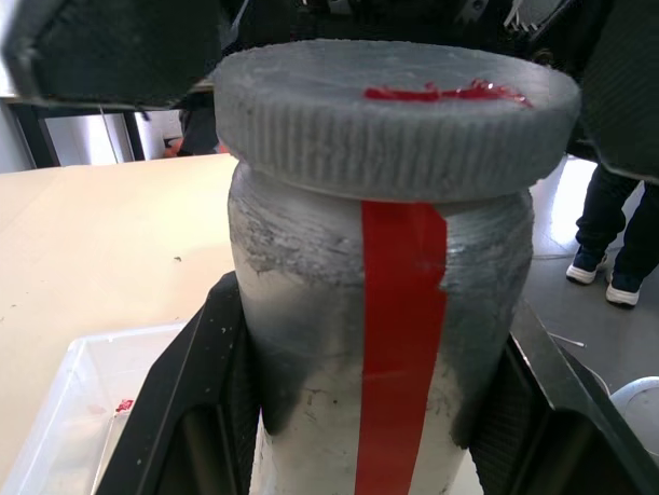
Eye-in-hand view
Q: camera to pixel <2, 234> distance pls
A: Pixel <2, 234> sits about 44.1 cm away.
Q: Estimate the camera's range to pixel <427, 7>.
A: Looks like 10.3 cm.
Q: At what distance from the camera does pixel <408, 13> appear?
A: Pixel <408, 13> sits about 10.4 cm away.
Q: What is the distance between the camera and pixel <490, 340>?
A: Roughly 6.0 cm from the viewpoint.
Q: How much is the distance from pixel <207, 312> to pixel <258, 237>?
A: Roughly 2.1 cm.
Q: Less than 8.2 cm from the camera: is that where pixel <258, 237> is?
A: Yep.
